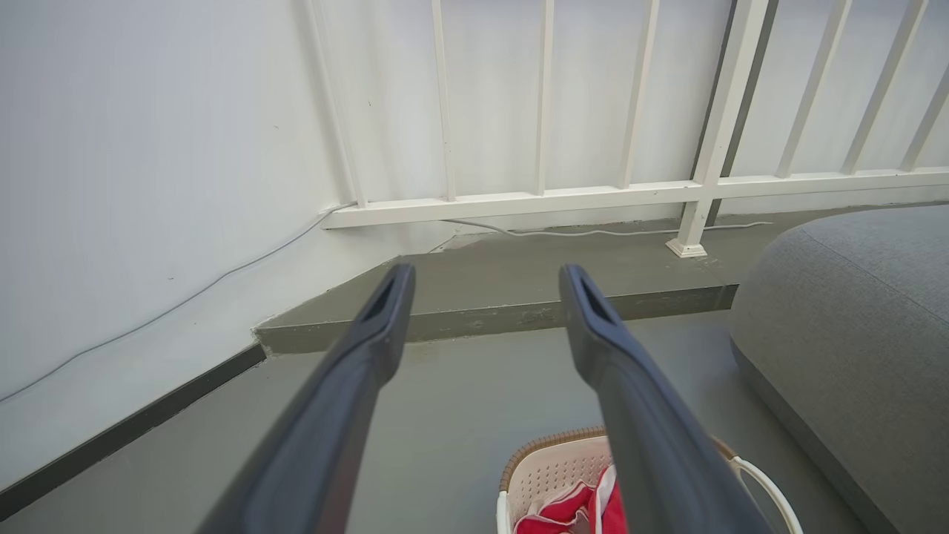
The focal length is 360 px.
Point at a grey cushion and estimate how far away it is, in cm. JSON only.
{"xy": [838, 320], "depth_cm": 42.8}
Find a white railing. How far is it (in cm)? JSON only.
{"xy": [693, 191], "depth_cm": 82.4}
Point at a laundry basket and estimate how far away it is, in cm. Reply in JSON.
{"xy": [561, 458], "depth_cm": 44.9}
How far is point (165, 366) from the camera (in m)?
0.620
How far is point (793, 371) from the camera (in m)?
0.489
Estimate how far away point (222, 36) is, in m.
0.532
